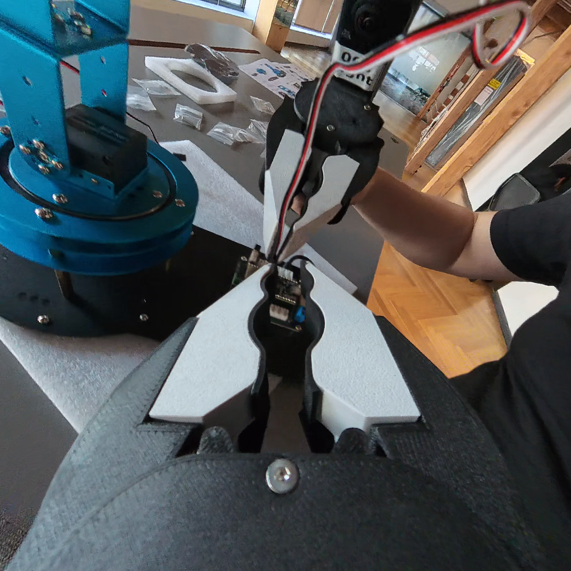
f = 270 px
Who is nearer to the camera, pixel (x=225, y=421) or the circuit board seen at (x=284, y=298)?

Pixel (x=225, y=421)

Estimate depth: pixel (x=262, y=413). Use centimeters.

20.1 cm

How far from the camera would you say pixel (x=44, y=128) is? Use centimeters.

13.0 cm

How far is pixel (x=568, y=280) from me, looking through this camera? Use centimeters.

26.1 cm

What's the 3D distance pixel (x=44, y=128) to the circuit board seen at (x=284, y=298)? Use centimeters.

17.2 cm

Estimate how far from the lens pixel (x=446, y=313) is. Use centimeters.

240.7 cm

